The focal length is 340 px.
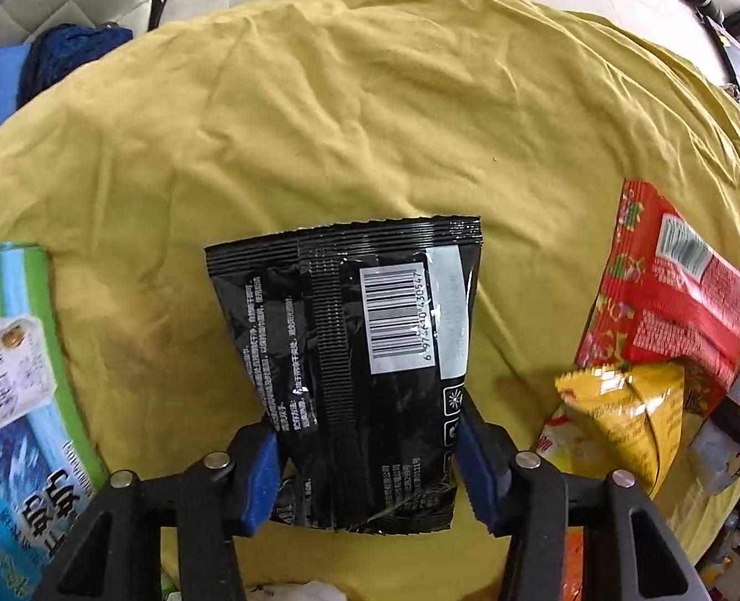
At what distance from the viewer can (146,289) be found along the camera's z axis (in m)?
0.098

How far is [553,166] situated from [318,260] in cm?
8.4

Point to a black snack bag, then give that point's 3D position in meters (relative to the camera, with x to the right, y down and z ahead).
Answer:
(356,373), at (-0.004, 0.019, 0.086)

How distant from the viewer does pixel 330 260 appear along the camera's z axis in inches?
3.27

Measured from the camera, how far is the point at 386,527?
9.3 cm

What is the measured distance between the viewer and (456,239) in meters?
0.083

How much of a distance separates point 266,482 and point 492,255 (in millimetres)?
91

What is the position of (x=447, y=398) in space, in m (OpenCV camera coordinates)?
(0.021, 0.027, 0.088)

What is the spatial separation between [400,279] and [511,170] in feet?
0.182

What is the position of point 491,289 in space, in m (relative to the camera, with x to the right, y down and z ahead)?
(0.037, -0.003, 0.099)

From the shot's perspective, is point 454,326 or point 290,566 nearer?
point 454,326

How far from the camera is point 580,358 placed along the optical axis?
101mm

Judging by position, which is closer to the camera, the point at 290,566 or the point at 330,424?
the point at 330,424

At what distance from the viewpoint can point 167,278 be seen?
99 mm

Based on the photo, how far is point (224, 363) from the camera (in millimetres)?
101

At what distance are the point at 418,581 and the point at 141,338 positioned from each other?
151mm

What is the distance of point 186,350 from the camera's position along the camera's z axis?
9.9 centimetres
